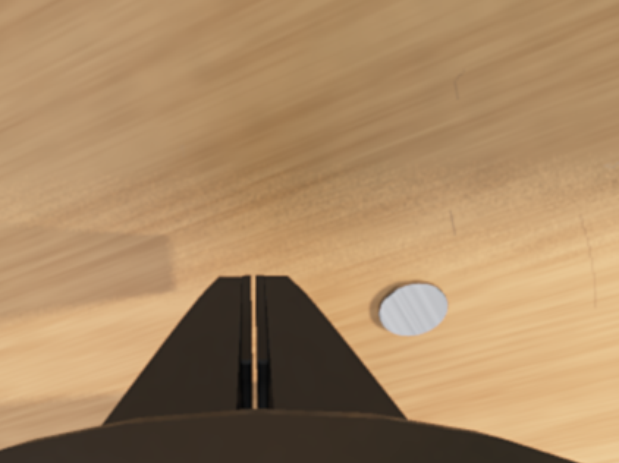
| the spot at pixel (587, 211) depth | 11.7cm |
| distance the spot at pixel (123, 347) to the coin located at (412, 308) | 8.9cm |
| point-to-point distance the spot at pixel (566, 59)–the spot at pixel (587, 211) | 4.1cm |
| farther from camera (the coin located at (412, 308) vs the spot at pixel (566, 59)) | The coin located at (412, 308) |
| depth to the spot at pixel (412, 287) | 12.2cm |
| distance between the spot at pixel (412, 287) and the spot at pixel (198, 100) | 7.6cm |
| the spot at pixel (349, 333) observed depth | 13.1cm |
